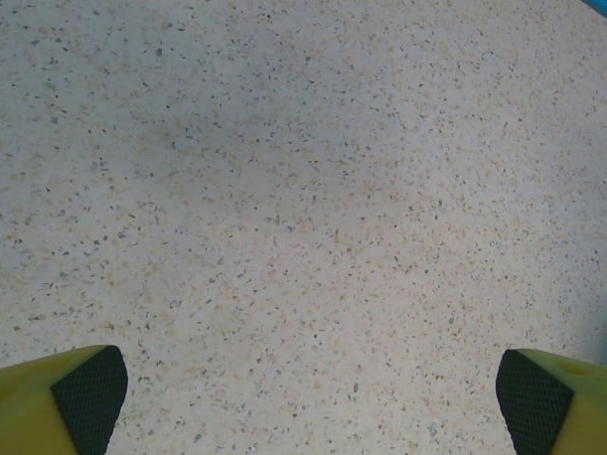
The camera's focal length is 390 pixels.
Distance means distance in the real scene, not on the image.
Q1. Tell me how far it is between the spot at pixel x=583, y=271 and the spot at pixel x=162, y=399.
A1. approx. 34.0 cm

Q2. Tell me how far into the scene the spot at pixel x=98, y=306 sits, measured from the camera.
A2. approx. 19.5 cm

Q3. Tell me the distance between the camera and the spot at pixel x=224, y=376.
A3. approx. 21.2 cm

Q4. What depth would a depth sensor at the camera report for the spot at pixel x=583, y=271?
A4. approx. 32.5 cm

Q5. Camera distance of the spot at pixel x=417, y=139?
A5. approx. 28.4 cm

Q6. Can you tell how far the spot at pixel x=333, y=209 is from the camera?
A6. approx. 25.1 cm

